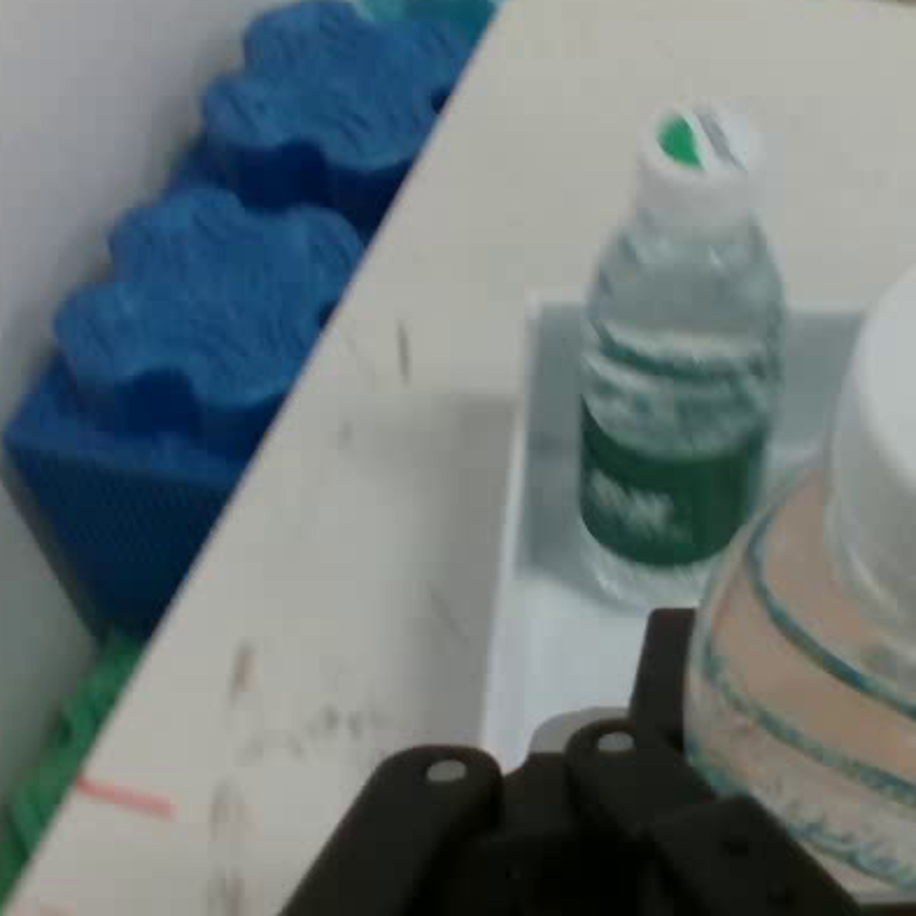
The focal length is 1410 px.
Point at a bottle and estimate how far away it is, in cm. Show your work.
Pixel: (679, 376)
Opposite edges: (583, 349), (778, 362)
Apparent size = sqrt((778 - 583)^2 + (362 - 349)^2) = 195 px
Actual size: about 5.5 cm
Depth = focal length * actual size / apparent size = 1410 * 5.5 / 195 = 39.8 cm
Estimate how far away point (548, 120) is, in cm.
64.5
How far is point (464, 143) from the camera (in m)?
0.633
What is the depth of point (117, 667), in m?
0.716
